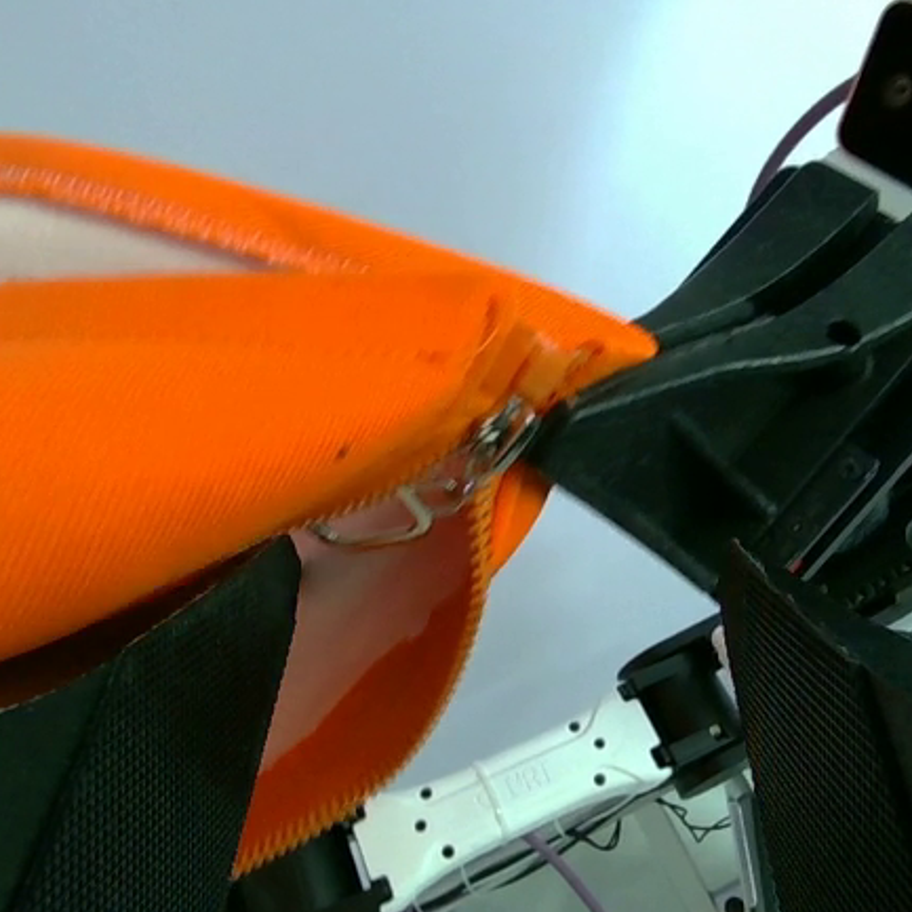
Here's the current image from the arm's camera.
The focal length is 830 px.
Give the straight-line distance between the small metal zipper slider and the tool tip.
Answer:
3 centimetres
